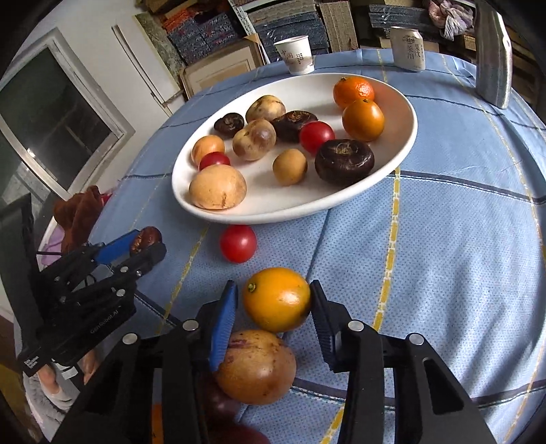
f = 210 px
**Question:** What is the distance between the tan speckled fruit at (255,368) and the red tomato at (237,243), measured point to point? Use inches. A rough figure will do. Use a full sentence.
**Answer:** From the tan speckled fruit at (255,368) to the red tomato at (237,243) it is 3 in.

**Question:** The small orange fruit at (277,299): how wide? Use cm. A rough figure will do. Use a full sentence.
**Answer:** For the small orange fruit at (277,299), the width is 4 cm.

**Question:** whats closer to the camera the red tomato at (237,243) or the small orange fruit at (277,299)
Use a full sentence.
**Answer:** Of the small orange fruit at (277,299) and the red tomato at (237,243), the one nearer the lens is the small orange fruit.

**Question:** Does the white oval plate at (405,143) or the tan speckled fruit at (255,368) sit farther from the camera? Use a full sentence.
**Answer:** Depth comparison of the white oval plate at (405,143) and the tan speckled fruit at (255,368): the farther is the white oval plate.

